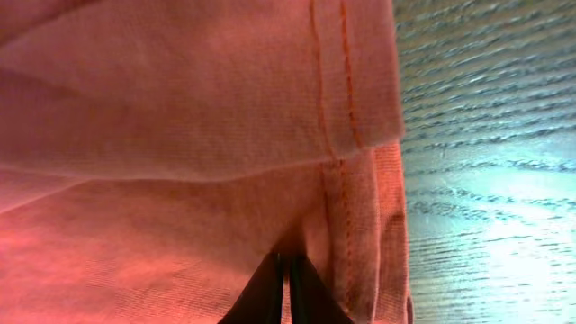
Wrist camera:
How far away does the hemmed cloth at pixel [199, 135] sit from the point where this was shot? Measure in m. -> 0.081 m
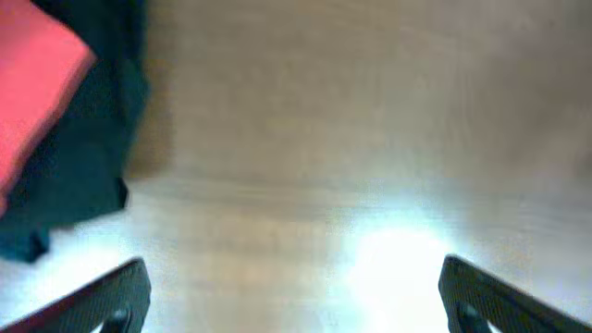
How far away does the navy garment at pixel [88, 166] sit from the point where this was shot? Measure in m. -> 0.233 m
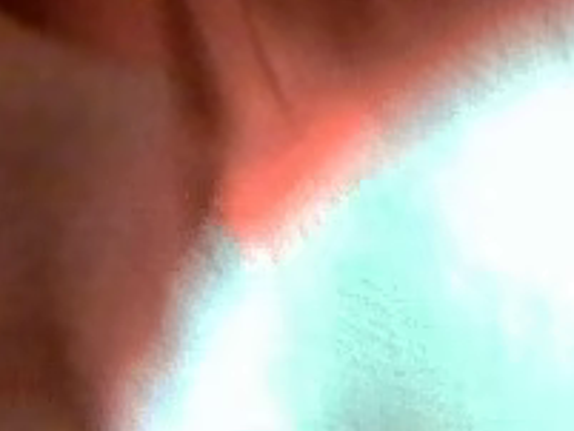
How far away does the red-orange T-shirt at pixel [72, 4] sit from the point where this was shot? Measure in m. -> 0.127 m
